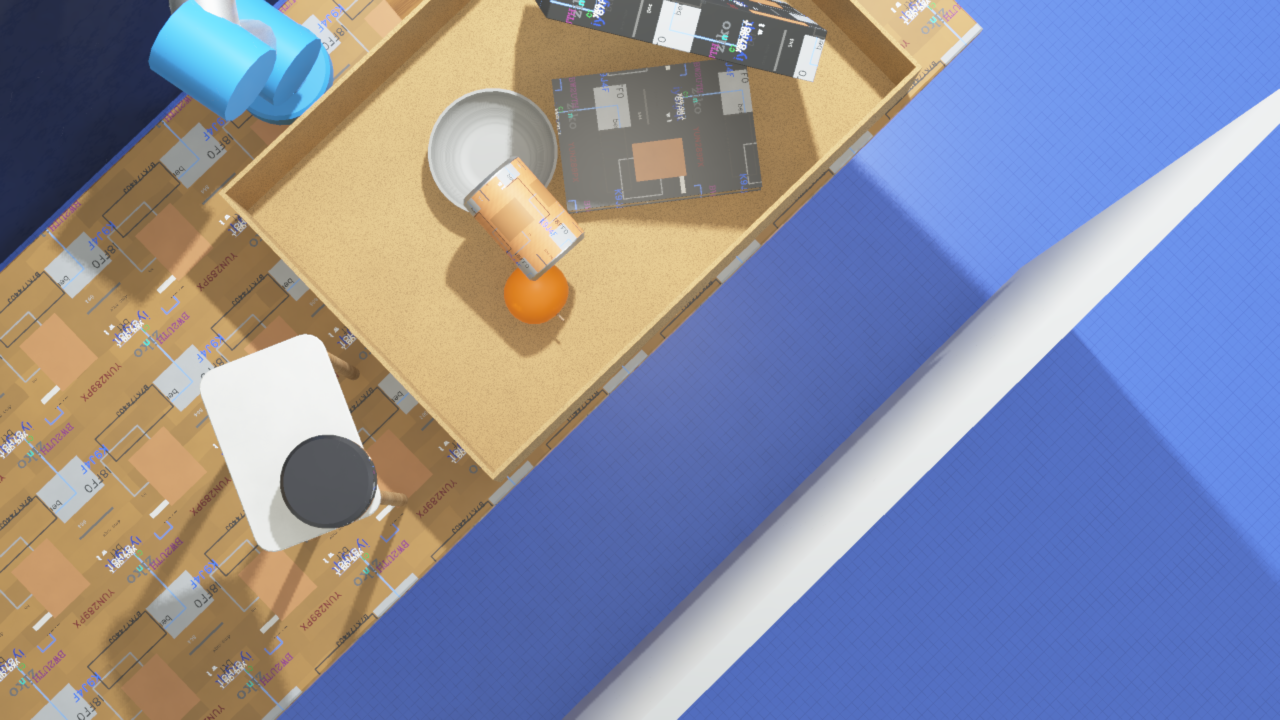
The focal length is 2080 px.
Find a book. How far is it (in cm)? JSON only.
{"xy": [656, 135], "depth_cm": 218.7}
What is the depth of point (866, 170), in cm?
297.0
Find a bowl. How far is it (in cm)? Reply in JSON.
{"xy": [489, 140], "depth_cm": 220.6}
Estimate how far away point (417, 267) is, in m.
2.199
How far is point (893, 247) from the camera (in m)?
2.961
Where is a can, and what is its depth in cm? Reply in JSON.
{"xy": [523, 218], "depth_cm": 206.7}
